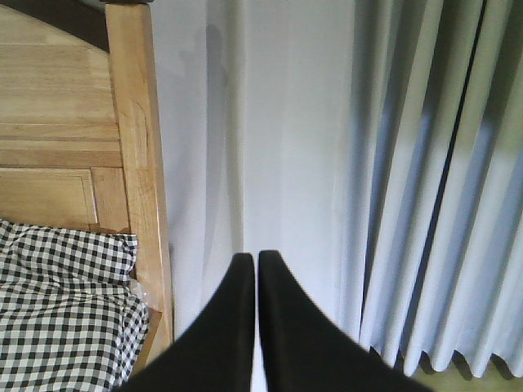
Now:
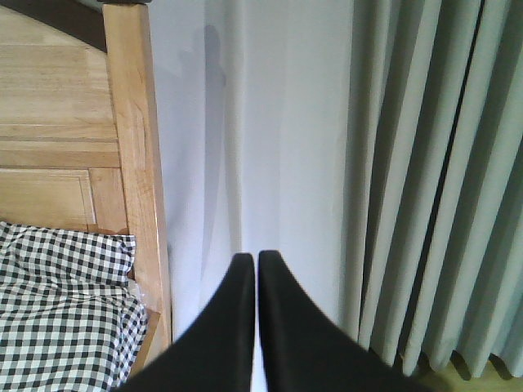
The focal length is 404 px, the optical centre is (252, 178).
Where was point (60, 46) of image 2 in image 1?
[62, 46]
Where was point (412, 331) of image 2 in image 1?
[413, 331]
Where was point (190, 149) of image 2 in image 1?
[192, 148]
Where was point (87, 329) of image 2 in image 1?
[90, 328]
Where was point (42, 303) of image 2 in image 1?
[44, 302]
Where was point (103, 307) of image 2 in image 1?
[105, 306]
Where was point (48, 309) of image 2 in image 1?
[50, 307]
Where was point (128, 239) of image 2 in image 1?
[130, 238]
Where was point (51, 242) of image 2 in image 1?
[54, 241]
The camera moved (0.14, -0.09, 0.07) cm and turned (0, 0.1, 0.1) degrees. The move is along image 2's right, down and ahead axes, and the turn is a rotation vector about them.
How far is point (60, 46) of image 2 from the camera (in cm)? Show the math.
Match in image 1: (62, 46)
Lens distortion: small
Corrected for the turn = (62, 46) rotated by (0, -0.1, -0.1) degrees = (61, 46)
Shift in x = 61 - 60 = 1 px, too small to triangulate
Depth by eye ≈ 70.8 cm
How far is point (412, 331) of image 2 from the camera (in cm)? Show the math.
Match in image 1: (413, 331)
Lens distortion: small
Corrected for the turn = (413, 331) rotated by (0, -0.1, -0.1) degrees = (412, 331)
Shift in x = 412 - 412 = 0 px, too small to triangulate
Depth by eye ≈ 114.6 cm
